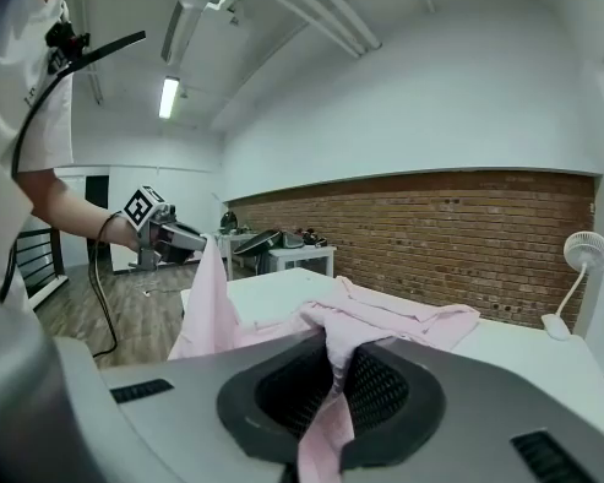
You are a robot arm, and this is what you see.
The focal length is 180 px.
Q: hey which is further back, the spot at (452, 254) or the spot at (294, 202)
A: spot at (294, 202)
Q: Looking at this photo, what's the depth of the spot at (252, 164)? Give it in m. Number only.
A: 3.00
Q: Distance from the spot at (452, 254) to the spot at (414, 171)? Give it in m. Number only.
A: 0.70
